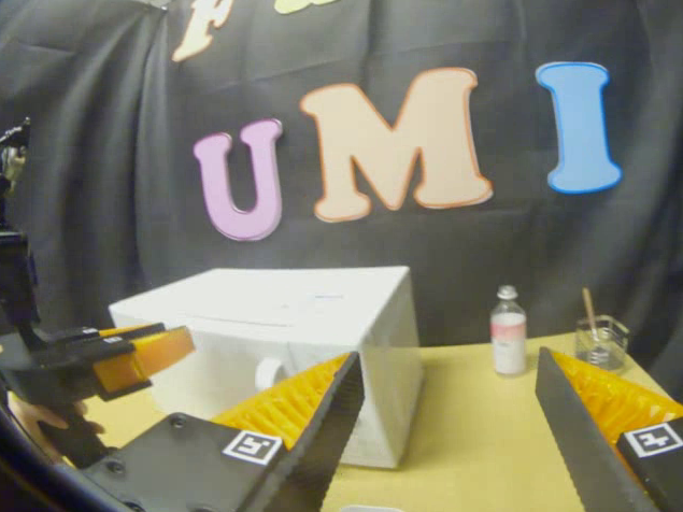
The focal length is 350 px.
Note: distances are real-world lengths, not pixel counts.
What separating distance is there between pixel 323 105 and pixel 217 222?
0.405 meters

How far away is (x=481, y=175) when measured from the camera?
575 mm

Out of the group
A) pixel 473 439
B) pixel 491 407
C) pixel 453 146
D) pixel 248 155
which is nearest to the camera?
pixel 473 439

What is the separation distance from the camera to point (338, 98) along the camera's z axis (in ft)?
2.122

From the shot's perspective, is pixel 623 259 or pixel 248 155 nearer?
pixel 623 259

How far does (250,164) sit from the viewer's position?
0.756 m

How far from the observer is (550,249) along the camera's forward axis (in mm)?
565

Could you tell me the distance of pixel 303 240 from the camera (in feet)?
2.435

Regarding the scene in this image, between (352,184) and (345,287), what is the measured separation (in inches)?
11.08

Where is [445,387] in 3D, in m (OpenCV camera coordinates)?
(0.165, 0.268, 0.547)

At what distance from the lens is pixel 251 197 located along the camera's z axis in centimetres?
76.9

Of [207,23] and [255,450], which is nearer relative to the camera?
[255,450]

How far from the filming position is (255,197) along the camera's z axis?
765 mm

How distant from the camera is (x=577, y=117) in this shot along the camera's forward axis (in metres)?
0.477

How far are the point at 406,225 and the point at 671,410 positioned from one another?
0.604m

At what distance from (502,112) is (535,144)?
0.309 ft

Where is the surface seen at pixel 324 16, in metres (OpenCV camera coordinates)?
(-0.091, -0.626, 0.636)

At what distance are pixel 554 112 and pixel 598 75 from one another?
0.141 metres

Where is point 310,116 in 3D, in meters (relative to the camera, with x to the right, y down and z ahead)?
(-0.081, -0.328, 0.678)

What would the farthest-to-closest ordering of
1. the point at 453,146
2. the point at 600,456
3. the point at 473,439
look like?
the point at 453,146 → the point at 473,439 → the point at 600,456

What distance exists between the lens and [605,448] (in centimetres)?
5.8

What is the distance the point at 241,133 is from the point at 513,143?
609mm
